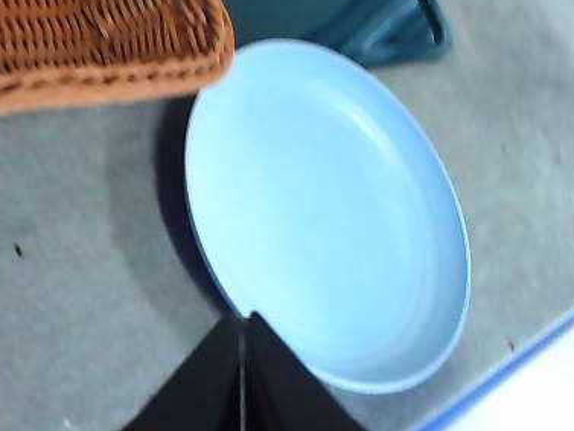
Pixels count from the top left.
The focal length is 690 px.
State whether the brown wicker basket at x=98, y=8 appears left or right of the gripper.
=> left
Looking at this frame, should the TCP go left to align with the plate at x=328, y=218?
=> no
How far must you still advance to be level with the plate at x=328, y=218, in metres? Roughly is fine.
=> around 0.26 m
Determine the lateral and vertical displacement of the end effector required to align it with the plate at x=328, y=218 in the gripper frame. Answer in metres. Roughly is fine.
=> right by 0.05 m, down by 0.10 m
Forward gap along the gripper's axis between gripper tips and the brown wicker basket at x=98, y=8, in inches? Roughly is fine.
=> around 10 in
